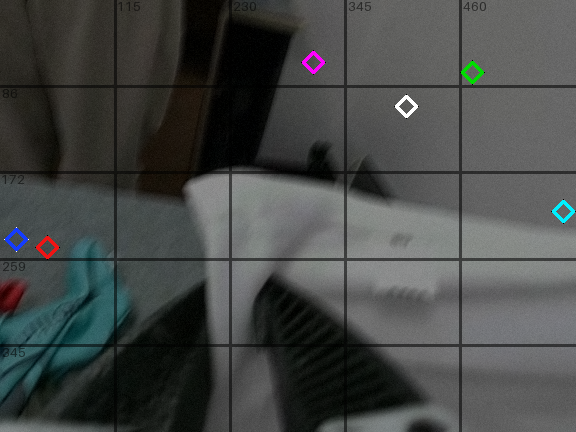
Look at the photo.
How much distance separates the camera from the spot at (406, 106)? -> Close to 123.5 centimeters.
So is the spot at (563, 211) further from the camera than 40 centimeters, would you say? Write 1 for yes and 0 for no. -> 1
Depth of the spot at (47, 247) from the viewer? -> 56.4 centimeters.
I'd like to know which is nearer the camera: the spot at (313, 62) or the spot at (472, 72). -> The spot at (472, 72), I think.
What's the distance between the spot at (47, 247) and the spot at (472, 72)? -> Approximately 87.3 centimeters.
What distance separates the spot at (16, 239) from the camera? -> It's 56.4 centimeters away.
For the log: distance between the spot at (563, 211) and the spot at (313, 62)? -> ~85.6 centimeters
